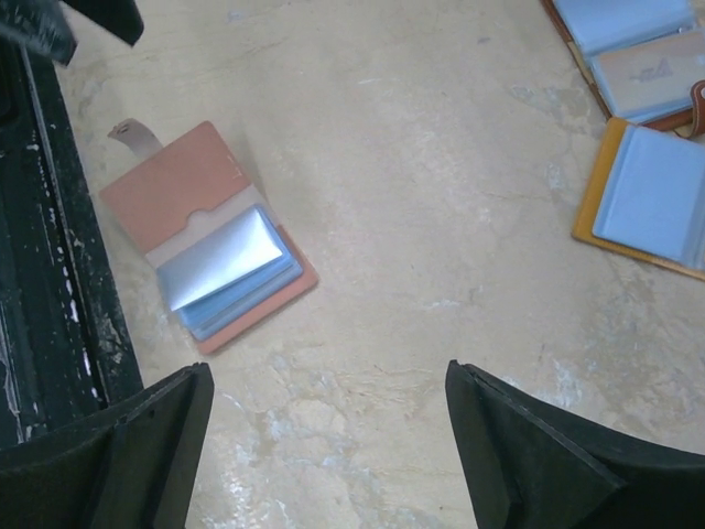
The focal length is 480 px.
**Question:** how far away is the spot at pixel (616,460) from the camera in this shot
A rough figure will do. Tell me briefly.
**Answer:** From the viewpoint of this photo, the spot at pixel (616,460) is 7 centimetres away.

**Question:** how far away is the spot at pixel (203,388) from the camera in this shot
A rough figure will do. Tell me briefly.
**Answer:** From the viewpoint of this photo, the spot at pixel (203,388) is 14 centimetres away.

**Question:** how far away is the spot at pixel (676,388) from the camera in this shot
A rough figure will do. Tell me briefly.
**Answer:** From the viewpoint of this photo, the spot at pixel (676,388) is 33 centimetres away.

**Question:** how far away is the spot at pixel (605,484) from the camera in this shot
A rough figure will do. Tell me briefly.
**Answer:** From the viewpoint of this photo, the spot at pixel (605,484) is 7 centimetres away.

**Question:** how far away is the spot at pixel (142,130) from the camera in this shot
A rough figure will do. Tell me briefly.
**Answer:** From the viewpoint of this photo, the spot at pixel (142,130) is 35 centimetres away.

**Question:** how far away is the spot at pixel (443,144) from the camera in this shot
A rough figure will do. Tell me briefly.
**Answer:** From the viewpoint of this photo, the spot at pixel (443,144) is 40 centimetres away.

